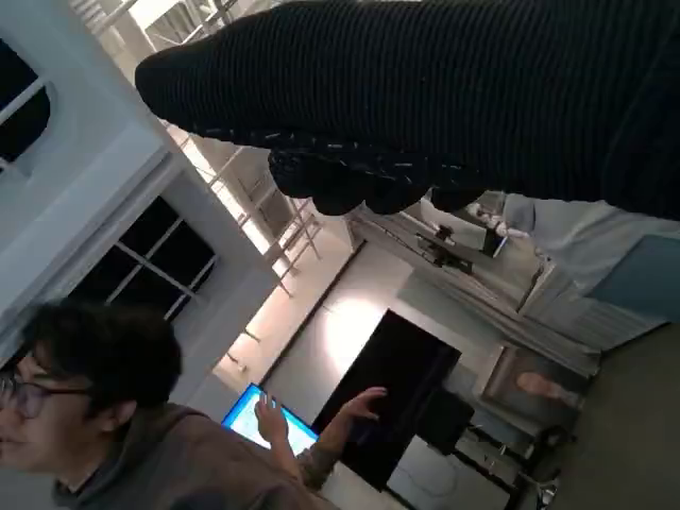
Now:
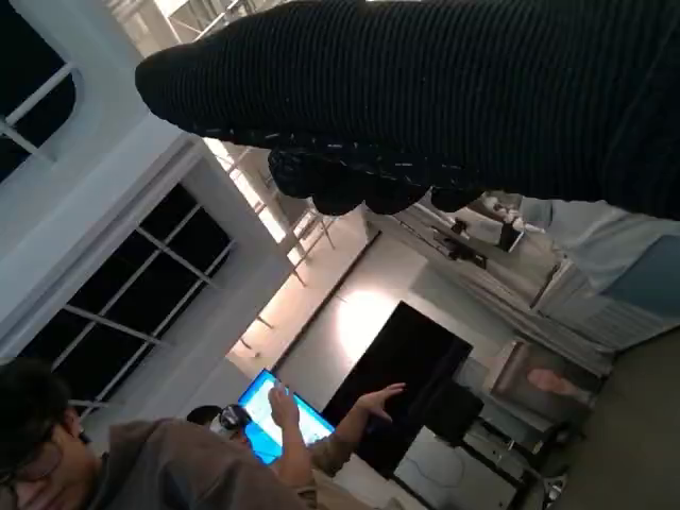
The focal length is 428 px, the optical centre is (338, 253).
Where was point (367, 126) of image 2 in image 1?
on the gripper
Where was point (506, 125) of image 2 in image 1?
on the gripper
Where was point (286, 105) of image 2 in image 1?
on the gripper
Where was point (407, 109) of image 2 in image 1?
on the gripper
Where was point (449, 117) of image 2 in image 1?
on the gripper
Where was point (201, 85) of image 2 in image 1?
on the gripper
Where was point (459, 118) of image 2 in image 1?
on the gripper
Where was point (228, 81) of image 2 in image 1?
on the gripper
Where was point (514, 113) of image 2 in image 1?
on the gripper
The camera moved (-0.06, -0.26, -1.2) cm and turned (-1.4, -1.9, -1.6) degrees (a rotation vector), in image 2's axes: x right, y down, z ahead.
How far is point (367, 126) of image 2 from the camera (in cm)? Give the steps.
Same point in image 1: it moves with the camera, so can't triangulate
Depth ~ 6.7 cm
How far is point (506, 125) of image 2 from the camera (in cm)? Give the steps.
Same point in image 1: it moves with the camera, so can't triangulate
Depth ~ 5.8 cm
